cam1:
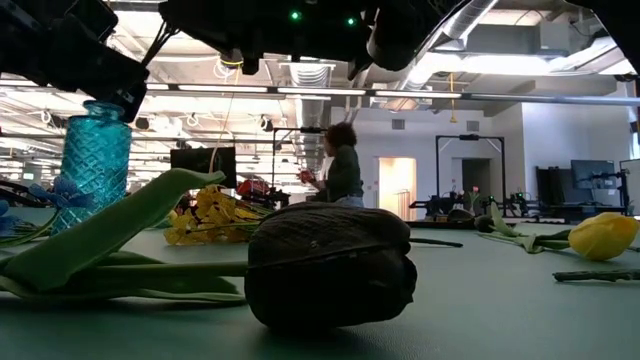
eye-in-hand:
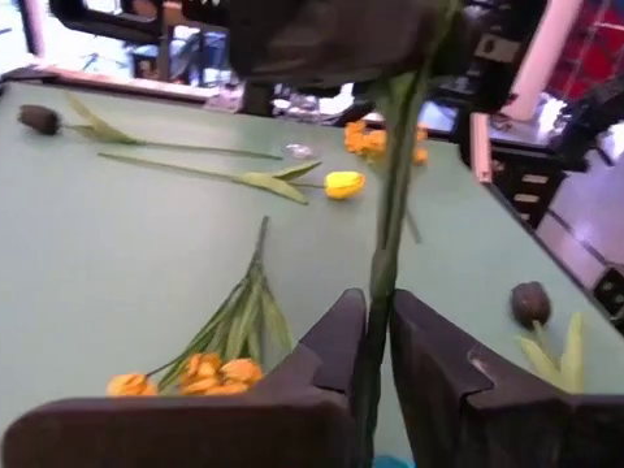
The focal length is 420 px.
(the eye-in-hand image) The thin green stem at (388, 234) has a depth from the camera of 10.4 cm.
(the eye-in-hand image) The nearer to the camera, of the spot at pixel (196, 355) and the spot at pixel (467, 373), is the spot at pixel (467, 373).
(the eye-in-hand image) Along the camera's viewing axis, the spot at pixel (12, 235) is 37.9 cm out.
